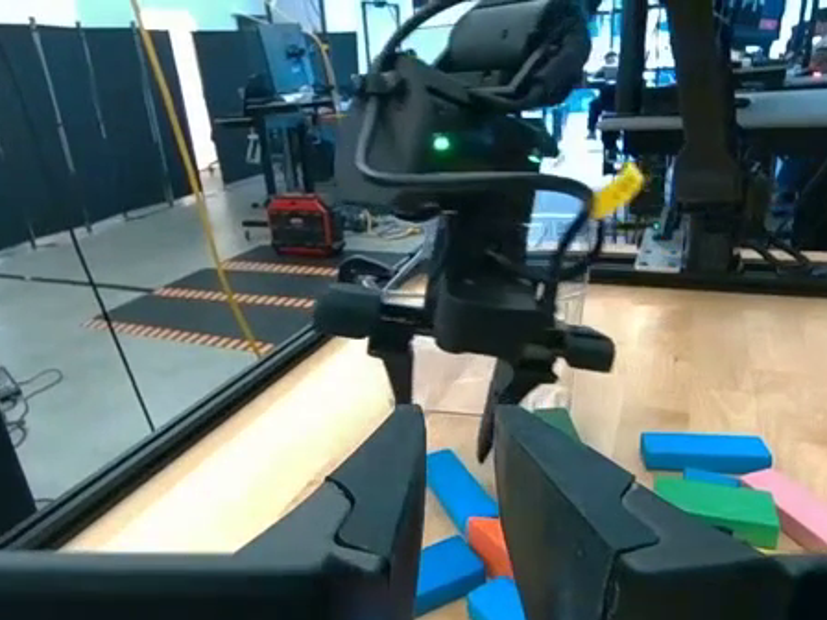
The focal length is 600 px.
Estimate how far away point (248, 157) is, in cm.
459.0
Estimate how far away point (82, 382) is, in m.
2.536
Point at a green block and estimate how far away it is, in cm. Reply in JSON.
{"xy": [733, 508], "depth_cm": 31.1}
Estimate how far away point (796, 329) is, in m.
0.565
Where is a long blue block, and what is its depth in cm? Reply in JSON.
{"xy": [451, 578], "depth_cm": 30.2}
